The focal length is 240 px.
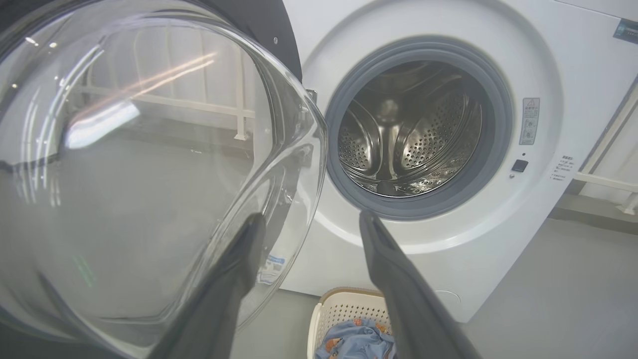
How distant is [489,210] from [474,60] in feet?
0.945

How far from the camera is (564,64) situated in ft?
1.127

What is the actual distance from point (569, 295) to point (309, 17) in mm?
1170

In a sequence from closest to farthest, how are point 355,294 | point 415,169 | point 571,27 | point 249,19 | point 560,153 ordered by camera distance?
point 249,19, point 571,27, point 560,153, point 355,294, point 415,169

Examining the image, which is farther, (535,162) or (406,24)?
(535,162)

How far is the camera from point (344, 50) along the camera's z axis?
1.271 feet

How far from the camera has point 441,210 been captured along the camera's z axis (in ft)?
1.661

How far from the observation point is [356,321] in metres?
0.569

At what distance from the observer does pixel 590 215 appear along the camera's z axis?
49.03 inches

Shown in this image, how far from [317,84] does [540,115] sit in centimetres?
37.8

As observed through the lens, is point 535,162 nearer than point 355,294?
Yes

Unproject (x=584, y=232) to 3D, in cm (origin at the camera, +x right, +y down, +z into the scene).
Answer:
(135.6, 20.0, 119.7)

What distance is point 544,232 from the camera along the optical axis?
1.141 metres

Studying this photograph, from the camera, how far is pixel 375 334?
0.523 metres

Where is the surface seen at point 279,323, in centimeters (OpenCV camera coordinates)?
(-9.8, 32.1, 60.2)

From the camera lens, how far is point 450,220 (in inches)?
20.28

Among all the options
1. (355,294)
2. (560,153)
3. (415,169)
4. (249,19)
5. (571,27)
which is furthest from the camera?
(415,169)

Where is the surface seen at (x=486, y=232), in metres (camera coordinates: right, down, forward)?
(0.340, 0.079, 0.497)

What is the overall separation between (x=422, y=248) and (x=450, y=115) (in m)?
0.443

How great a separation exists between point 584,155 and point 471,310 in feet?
1.409

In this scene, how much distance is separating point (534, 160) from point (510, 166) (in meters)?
0.040

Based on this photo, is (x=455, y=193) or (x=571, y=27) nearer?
(x=571, y=27)

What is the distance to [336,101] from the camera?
42.3 centimetres
